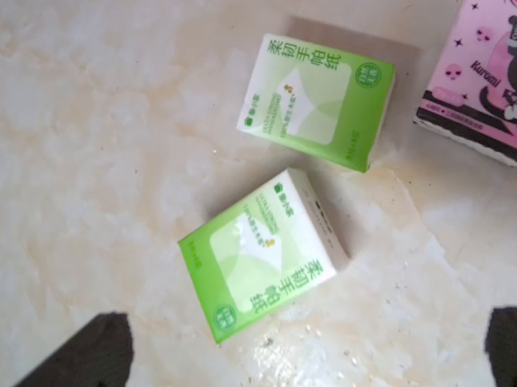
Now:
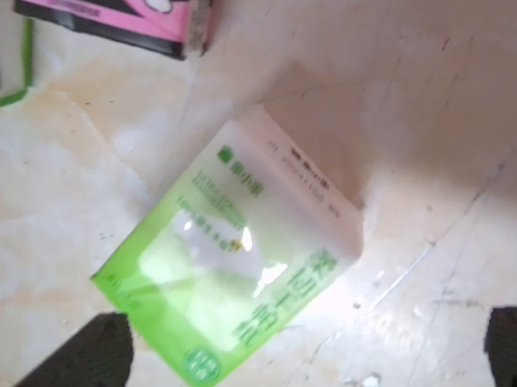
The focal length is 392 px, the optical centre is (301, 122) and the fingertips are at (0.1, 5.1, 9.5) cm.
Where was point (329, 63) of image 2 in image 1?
out of view
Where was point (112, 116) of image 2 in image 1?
[427, 195]
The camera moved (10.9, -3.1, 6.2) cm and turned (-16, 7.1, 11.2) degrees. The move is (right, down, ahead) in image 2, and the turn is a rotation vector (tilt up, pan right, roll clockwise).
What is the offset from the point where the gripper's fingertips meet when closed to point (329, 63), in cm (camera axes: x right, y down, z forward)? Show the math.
In image 1: out of view, so can't triangulate
Depth ≈ 12.8 cm
Right of the camera = (x - centre x) · depth / focal length = (329 - 301) · 12.8 / 392 = 0.9 cm
Down from the camera = (y - centre y) · depth / focal length = (63 - 122) · 12.8 / 392 = -1.9 cm
Offset = (right, down, depth) - fingertips = (0.9, -1.9, 12.8) - (0.1, 5.1, 9.5) = (0.8, -7.0, 3.3) cm
Would closing now pinch that exact spot? no
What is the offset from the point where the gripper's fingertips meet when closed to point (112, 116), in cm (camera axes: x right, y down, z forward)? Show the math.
In image 1: (427, 195)
Lens distortion: small
With the camera's turn undone = (427, 195) rotated by (16, -7.1, -11.2) degrees = (375, 64)
Disparity in x = 375 - 112 = 263 px
Pixels from centre = 375 - 301 = 74 px
Depth = (focal length · move right - pixels from centre · move ahead) / disparity = (392 · 10.9 - 74 · 6.2) / 263 = (4272.8 - 458.8) / 263 = 3814 / 263 = 14.5 cm
Right of the camera = (x - centre x) · depth / focal length = (112 - 301) · 14.5 / 392 = -7.0 cm
Down from the camera = (y - centre y) · depth / focal length = (116 - 122) · 14.5 / 392 = -0.2 cm
Offset = (right, down, depth) - fingertips = (-7.0, -0.2, 14.5) - (0.1, 5.1, 9.5) = (-7.1, -5.3, 5.0) cm
Would closing now pinch that exact spot? no
